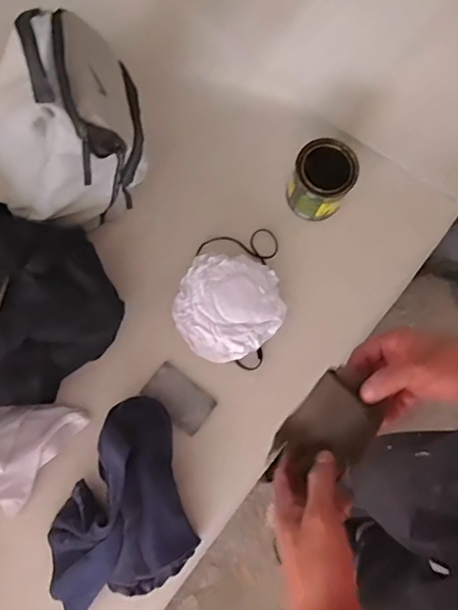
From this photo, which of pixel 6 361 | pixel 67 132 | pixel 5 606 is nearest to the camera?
pixel 67 132

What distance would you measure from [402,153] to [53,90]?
2.054 ft

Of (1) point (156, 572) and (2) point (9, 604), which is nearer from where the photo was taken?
(1) point (156, 572)

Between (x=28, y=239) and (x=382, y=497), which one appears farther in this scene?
(x=28, y=239)

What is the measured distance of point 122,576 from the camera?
0.752 m

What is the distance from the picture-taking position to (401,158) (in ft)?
3.126

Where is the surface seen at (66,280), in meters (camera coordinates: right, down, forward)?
(-0.249, -0.038, 0.788)

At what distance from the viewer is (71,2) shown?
96.4 cm

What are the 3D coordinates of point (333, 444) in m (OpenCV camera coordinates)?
(0.106, 0.141, 0.538)

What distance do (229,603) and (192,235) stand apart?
35.66 inches

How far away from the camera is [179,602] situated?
49.91 inches

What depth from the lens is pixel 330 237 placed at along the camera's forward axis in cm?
95.6

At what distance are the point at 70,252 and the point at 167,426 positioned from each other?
323mm

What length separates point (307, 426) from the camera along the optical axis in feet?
1.761

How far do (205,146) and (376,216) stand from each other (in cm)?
34.6

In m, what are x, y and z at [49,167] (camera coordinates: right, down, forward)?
(-0.270, -0.206, 0.764)

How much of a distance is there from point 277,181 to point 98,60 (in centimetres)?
39.8

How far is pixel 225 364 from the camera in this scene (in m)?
0.909

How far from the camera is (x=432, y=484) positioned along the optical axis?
0.615 m

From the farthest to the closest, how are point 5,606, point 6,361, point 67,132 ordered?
point 5,606 → point 6,361 → point 67,132

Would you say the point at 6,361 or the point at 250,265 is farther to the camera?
the point at 250,265

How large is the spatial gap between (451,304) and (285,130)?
0.790 metres

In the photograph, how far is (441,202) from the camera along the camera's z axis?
969mm
